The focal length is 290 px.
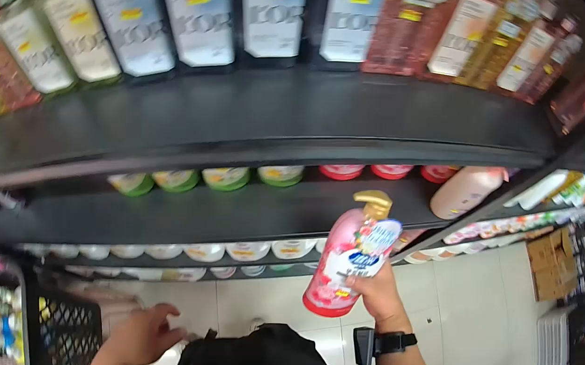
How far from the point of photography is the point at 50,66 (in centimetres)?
24.1

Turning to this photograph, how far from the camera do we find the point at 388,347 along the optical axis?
15.50 inches

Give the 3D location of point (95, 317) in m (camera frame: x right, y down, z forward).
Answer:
(-0.625, 0.422, 0.686)

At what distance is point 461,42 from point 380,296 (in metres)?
0.389

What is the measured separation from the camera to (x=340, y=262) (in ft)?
1.383

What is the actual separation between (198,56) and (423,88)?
29.3 cm

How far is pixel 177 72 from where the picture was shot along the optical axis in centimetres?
30.9

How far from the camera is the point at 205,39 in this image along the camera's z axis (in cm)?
27.1

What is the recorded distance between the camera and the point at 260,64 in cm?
32.5

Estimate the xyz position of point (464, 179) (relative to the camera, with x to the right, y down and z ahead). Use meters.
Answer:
(0.347, -0.013, 0.510)

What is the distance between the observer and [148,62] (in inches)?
10.99

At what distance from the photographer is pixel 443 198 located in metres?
0.584

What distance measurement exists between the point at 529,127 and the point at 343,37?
0.387 m

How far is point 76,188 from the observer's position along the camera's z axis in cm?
53.8

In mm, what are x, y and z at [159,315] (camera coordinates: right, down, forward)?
(-191, 191, 353)

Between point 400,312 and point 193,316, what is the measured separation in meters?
1.035
